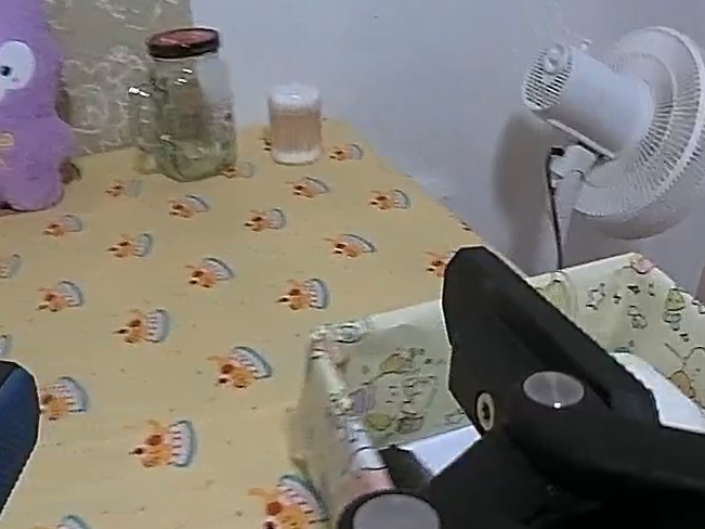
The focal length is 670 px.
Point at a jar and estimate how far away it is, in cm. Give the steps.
Pixel: (180, 115)
Endpoints: (169, 31), (192, 180)
Size in pixels = sqrt((192 - 169)^2 + (180 - 31)^2) = 151 px
Real size ≈ 15.2 cm
Depth = focal length * real size / size in pixels = 670 * 15.2 / 151 = 67.4 cm
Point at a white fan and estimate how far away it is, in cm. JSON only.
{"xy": [643, 110], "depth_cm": 75.8}
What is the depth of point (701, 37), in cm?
102.3
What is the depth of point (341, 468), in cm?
24.6
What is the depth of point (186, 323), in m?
0.464
